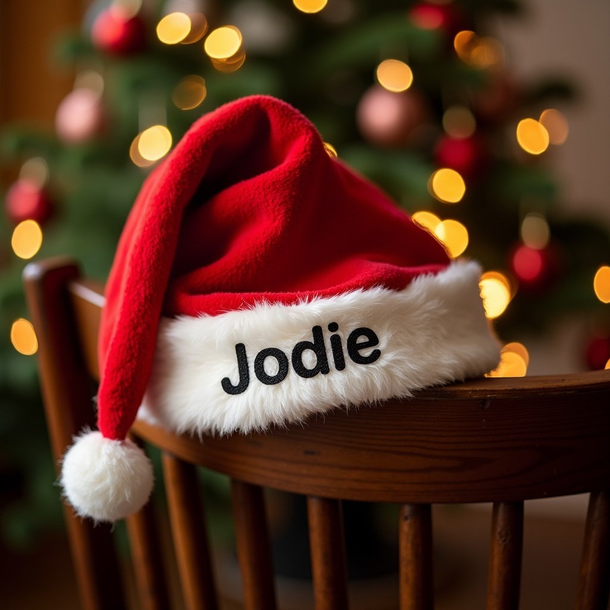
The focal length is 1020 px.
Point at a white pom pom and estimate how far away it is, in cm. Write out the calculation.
Pixel: (105, 477)
Endpoints: (64, 458), (148, 495)
Size in pixels = √((148 - 64)² + (495 - 458)²) = 92 px
Real size ≈ 6.0 cm
Distance from the camera = focal length × real size / size in pixels = 1020 × 6.0 / 92 = 66.5 cm
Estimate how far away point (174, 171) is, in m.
0.660
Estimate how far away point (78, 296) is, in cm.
78.8
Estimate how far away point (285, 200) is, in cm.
67.0
